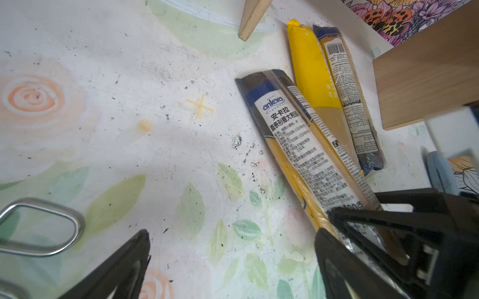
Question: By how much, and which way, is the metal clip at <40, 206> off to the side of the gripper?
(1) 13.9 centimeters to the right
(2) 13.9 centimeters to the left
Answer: 2

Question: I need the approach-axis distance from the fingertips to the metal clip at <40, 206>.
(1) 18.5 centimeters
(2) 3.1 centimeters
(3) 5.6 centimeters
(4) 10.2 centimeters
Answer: 2

